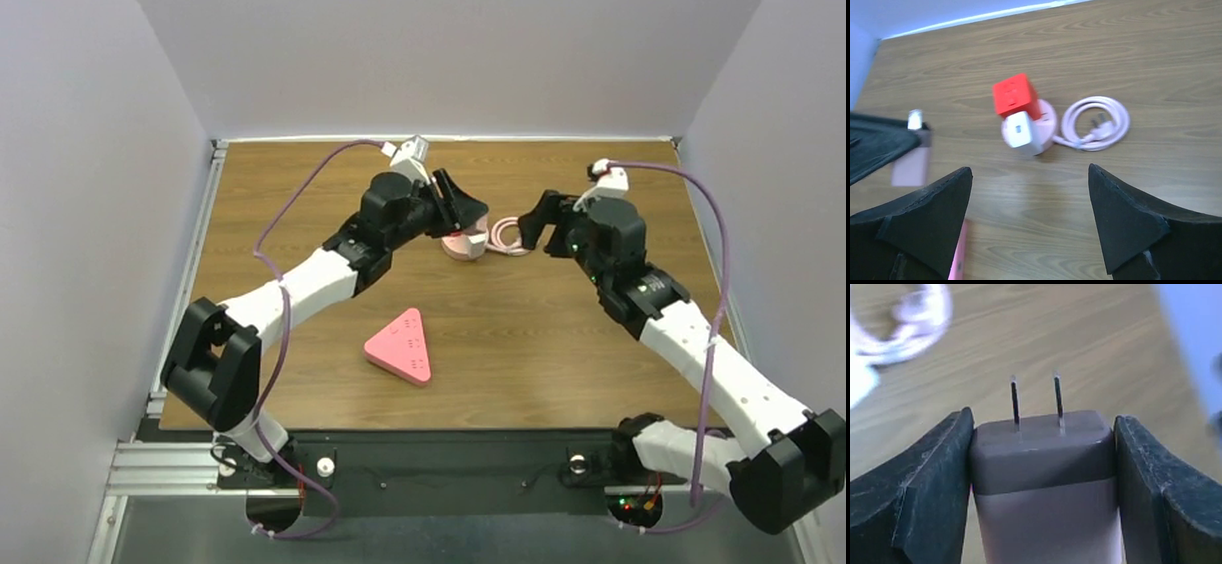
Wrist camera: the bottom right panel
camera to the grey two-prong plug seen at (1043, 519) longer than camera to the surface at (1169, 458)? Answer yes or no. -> Yes.
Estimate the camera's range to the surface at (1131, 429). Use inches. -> Approx. 5.0 in.
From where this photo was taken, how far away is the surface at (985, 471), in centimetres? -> Approx. 13.1 cm.
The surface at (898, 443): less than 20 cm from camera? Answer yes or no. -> No.
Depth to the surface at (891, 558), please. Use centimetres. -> Approx. 8.2 cm.
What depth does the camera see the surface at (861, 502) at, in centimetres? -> Approx. 8.6 cm.
